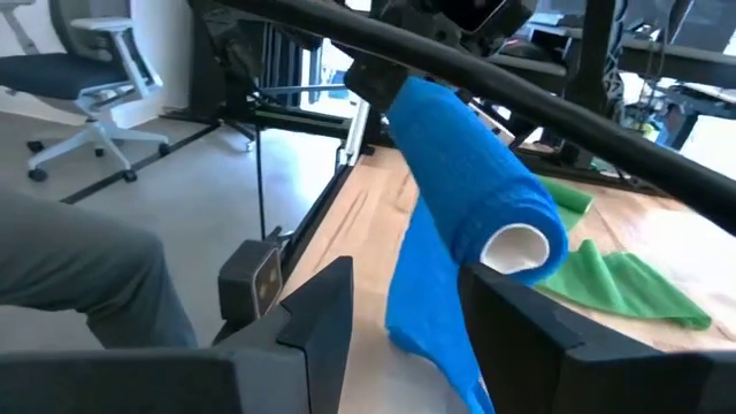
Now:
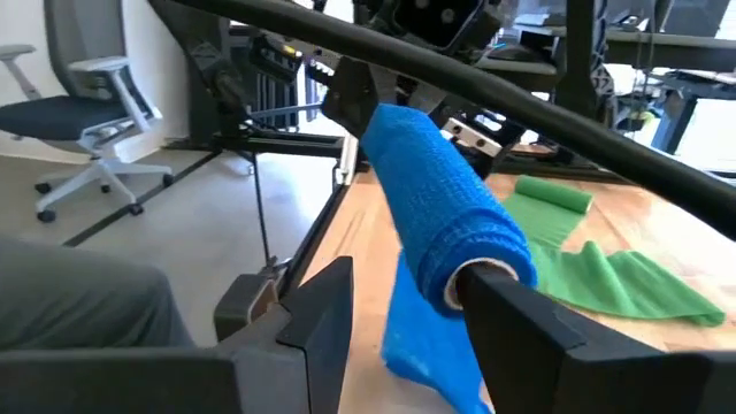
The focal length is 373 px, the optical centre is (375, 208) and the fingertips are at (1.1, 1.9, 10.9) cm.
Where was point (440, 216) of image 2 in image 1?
[483, 181]
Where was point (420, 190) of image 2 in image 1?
[457, 157]
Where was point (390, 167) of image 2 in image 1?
[421, 137]
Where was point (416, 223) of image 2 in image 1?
[455, 189]
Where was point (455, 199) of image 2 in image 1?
[498, 167]
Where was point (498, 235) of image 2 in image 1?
[539, 203]
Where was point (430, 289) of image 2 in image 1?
[467, 251]
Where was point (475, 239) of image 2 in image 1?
[518, 204]
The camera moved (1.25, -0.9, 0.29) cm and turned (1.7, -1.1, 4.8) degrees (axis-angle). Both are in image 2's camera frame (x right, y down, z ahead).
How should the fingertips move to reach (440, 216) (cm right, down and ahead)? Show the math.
In image 1: (483, 181)
Lens distortion: small
Corrected for the turn = (483, 181) rotated by (-1.7, 1.1, -4.8) degrees = (488, 183)
Disparity in x = 488 - 440 = 48 px
Pixels from centre = 488 - 375 = 113 px
Depth = (focal length * move right - pixels from centre * move ahead) / disparity = (373 * 1.25 - 113 * 0.29) / 48 = (466.25 - 32.77) / 48 = 433.48 / 48 = 9.0 cm
Right of the camera = (x - centre x) * depth / focal length = (440 - 375) * 9.0 / 373 = 1.6 cm
Down from the camera = (y - centre y) * depth / focal length = (216 - 208) * 9.0 / 373 = 0.2 cm
From the fingertips = (right, down, depth) - fingertips = (1.6, 0.2, 9.0) - (1.1, 1.9, 10.9) = (0.5, -1.7, -1.9) cm
Would closing now pinch that exact spot? no
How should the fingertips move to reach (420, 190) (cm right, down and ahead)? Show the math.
In image 1: (457, 157)
Lens distortion: small
Corrected for the turn = (457, 157) rotated by (-1.7, 1.1, -4.8) degrees = (460, 161)
Disparity in x = 460 - 420 = 40 px
Pixels from centre = 460 - 375 = 85 px
Depth = (focal length * move right - pixels from centre * move ahead) / disparity = (373 * 1.25 - 85 * 0.29) / 40 = (466.25 - 24.65) / 40 = 441.6 / 40 = 11.0 cm
Right of the camera = (x - centre x) * depth / focal length = (420 - 375) * 11.0 / 373 = 1.3 cm
Down from the camera = (y - centre y) * depth / focal length = (190 - 208) * 11.0 / 373 = -0.5 cm
From the fingertips = (right, down, depth) - fingertips = (1.3, -0.5, 11.0) - (1.1, 1.9, 10.9) = (0.2, -2.4, 0.1) cm
Would closing now pinch that exact spot? no
